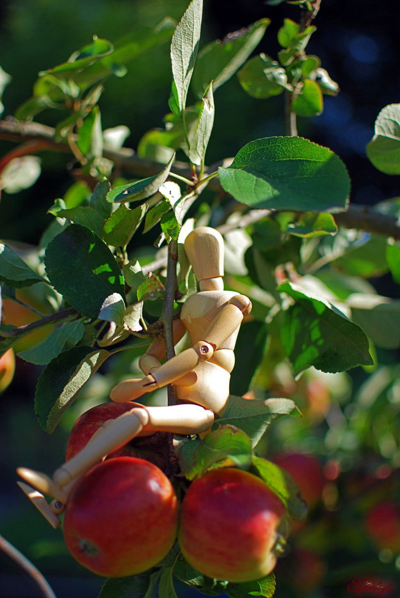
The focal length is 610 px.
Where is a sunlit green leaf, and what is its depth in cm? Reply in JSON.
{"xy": [287, 176], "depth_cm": 33.0}
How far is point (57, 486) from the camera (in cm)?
28.5
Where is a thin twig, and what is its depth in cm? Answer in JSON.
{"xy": [170, 311], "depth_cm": 34.1}
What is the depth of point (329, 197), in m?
0.310
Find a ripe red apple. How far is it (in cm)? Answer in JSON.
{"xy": [121, 517], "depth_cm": 28.1}
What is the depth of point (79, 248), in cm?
36.7
